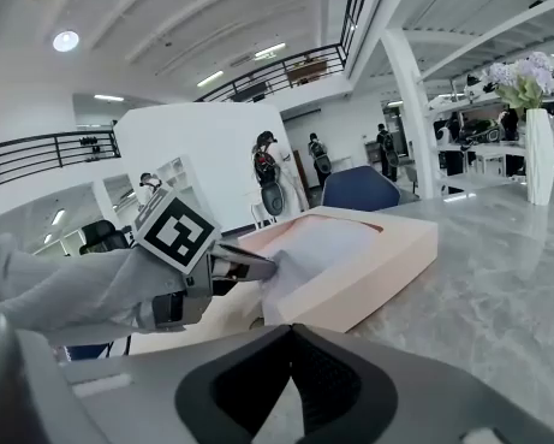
[INFO] the spot at [287, 194] depth (from camera) (feet): 7.9
[INFO] the spot at [351, 163] compared to the box at [377, 267], nearer: box at [377, 267]
[INFO] the spot at [376, 297] depth (from camera) (feet): 0.5
[INFO] the spot at [227, 199] distance from viewpoint (feet): 11.7
[INFO] further back: the spot at [167, 206] or the spot at [184, 166]: spot at [184, 166]
[INFO] true distance the box at [377, 267] to the spot at [351, 163] (feet): 17.5
[INFO] line length the spot at [287, 194] to the spot at [167, 206] (feet): 7.5
